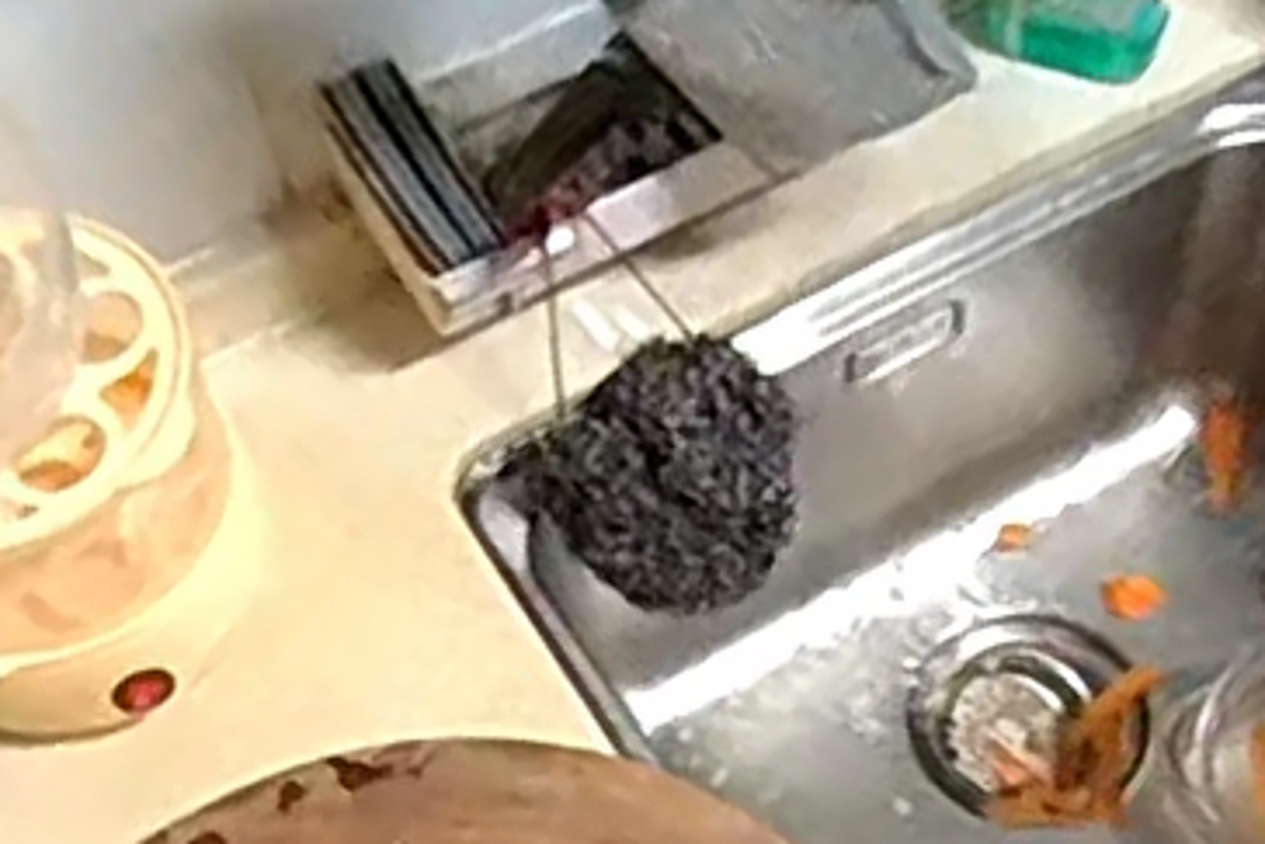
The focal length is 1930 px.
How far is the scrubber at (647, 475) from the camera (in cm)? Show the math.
Edges: (558, 409), (761, 587)
Real size ≈ 10.7 cm
Size in the image = √((761 - 558)² + (587 - 409)²) = 270 px
Depth = focal length · real size / size in the image = 1930 · 10.7 / 270 = 76.5 cm
